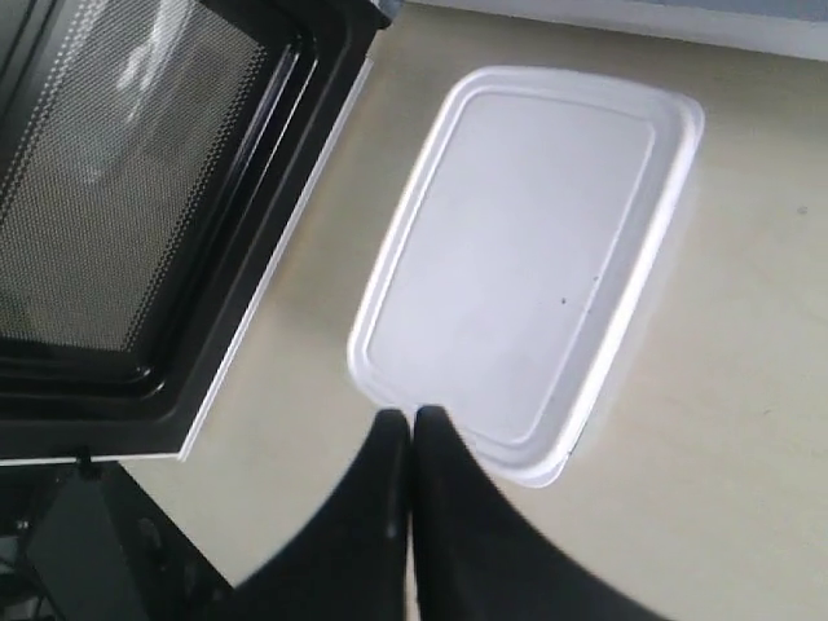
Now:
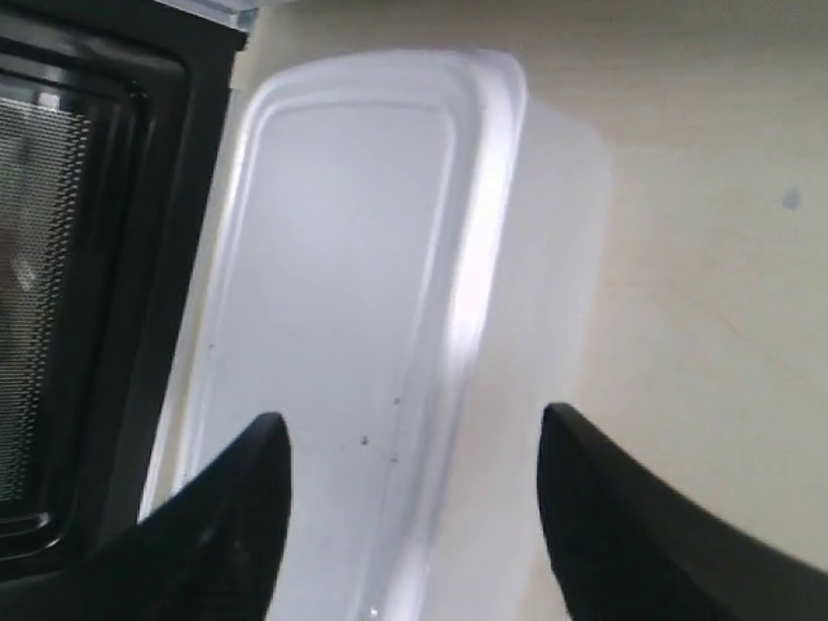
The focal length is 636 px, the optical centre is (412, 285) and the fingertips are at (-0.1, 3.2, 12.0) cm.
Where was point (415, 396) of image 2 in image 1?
[611, 276]
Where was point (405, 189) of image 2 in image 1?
[611, 161]
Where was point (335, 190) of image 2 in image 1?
[544, 151]
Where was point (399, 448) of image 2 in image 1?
[594, 306]
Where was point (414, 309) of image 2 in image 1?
[615, 228]
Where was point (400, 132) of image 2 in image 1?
[609, 127]
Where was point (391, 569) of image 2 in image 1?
[580, 375]
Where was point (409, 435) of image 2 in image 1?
[603, 299]
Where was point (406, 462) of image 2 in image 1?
[598, 314]
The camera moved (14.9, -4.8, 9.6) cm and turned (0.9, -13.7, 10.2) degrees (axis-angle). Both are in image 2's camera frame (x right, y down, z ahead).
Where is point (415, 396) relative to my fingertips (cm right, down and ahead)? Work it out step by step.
Same point in image 1: (611, 276)
Lens distortion: small
Corrected for the turn = (611, 276) rotated by (-0.9, 13.7, -10.2) degrees = (790, 232)
Disparity in x = 790 - 415 = 375 px
Pixels from centre = 790 - 412 = 378 px
Depth = (focal length × move right - pixels from centre × move ahead) / disparity = (636 × 14.9 - 378 × 9.6) / 375 = (9476.4 - 3628.8) / 375 = 5847.6 / 375 = 15.6 cm
Right of the camera = (x - centre x) × depth / focal length = (415 - 412) × 15.6 / 636 = 0.1 cm
Down from the camera = (y - centre y) × depth / focal length = (396 - 285) × 15.6 / 636 = 2.7 cm
From the fingertips = (right, down, depth) - fingertips = (0.1, 2.7, 15.6) - (-0.1, 3.2, 12.0) = (0.2, -0.5, 3.6) cm
Between the fingers? no
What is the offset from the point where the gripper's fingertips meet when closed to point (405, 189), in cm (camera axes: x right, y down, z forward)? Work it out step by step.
Same point in image 1: (611, 161)
Lens distortion: small
Corrected for the turn = (611, 161) rotated by (-0.9, 13.7, -10.2) degrees = (765, 107)
Disparity in x = 765 - 405 = 360 px
Pixels from centre = 765 - 412 = 353 px
Depth = (focal length × move right - pixels from centre × move ahead) / disparity = (636 × 14.9 - 353 × 9.6) / 360 = (9476.4 - 3388.8) / 360 = 6087.6 / 360 = 16.9 cm
Right of the camera = (x - centre x) × depth / focal length = (405 - 412) × 16.9 / 636 = -0.2 cm
Down from the camera = (y - centre y) × depth / focal length = (189 - 285) × 16.9 / 636 = -2.6 cm
From the fingertips = (right, down, depth) - fingertips = (-0.2, -2.6, 16.9) - (-0.1, 3.2, 12.0) = (-0.1, -5.8, 4.9) cm
Between the fingers? no
